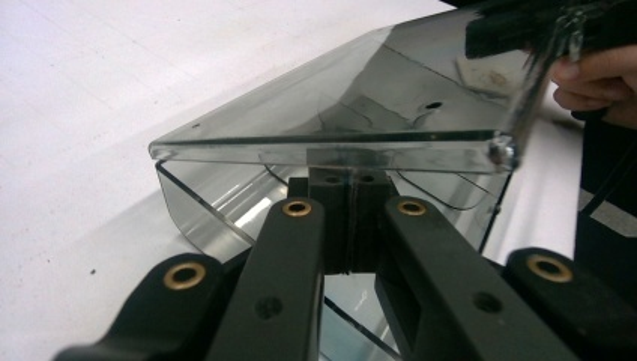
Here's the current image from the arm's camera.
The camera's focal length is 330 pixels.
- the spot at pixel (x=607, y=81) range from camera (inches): 10
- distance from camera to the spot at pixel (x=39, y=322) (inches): 5
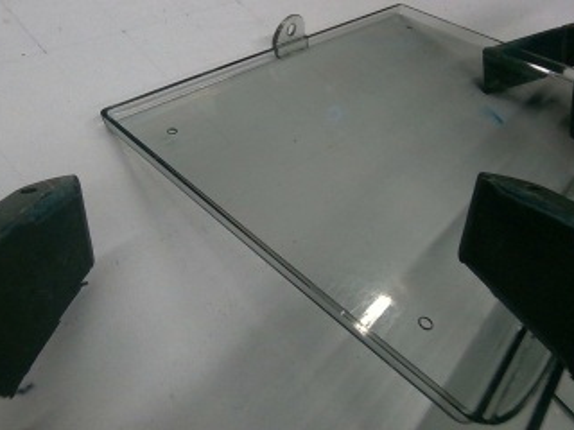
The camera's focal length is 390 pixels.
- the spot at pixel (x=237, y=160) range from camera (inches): 5
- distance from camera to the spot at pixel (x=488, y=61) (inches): 8
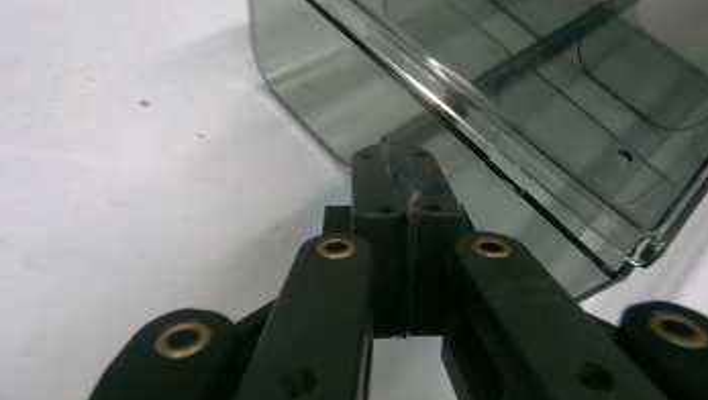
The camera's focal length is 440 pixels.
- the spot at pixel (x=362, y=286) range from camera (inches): 3
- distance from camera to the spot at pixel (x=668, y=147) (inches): 7
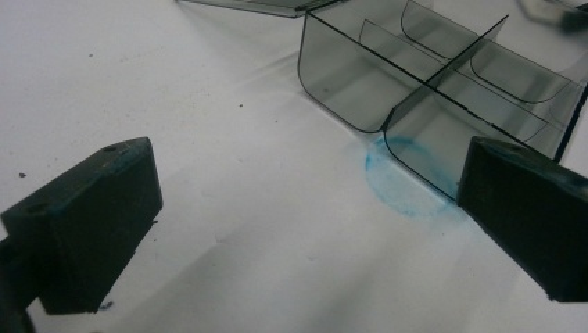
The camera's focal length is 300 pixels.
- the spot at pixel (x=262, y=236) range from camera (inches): 5
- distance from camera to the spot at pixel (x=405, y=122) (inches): 7
